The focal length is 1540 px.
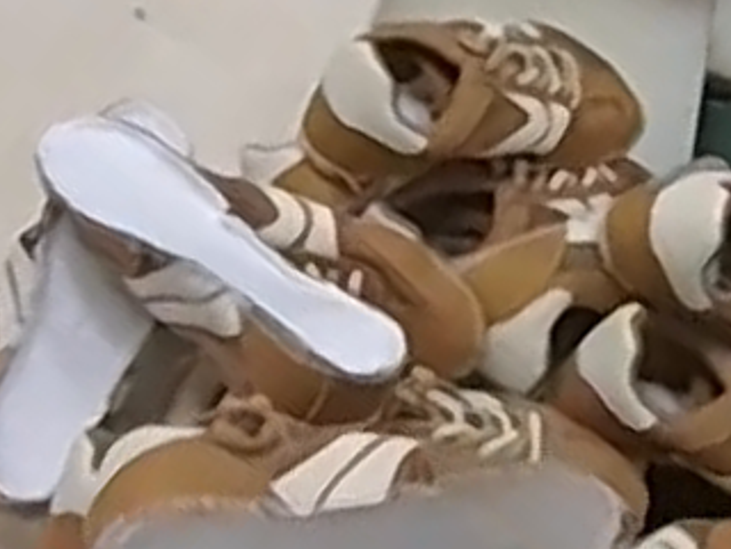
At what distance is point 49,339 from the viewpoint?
781 mm

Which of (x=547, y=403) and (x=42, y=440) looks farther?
(x=547, y=403)

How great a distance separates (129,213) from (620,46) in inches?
17.15

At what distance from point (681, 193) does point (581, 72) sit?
0.158m

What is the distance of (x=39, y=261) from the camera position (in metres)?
0.803

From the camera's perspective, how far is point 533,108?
892 mm

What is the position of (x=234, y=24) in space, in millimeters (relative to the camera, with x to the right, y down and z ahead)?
(-98, -186, 1143)

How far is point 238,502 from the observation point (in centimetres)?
60.9

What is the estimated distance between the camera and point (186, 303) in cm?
75.8

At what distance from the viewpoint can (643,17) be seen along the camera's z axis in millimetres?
1121

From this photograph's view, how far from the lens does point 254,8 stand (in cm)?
115.6

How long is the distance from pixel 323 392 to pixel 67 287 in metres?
0.168

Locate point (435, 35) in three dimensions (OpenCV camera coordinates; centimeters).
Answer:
(4.0, -13.9, 89.2)

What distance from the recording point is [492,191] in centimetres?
90.5

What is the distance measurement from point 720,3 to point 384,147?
44.7 cm

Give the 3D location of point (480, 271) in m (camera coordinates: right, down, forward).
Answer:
(0.063, -0.002, 0.836)

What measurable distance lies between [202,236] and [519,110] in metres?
0.212

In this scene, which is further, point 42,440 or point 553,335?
point 553,335

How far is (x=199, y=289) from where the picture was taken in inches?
29.55

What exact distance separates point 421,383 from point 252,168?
0.618 feet
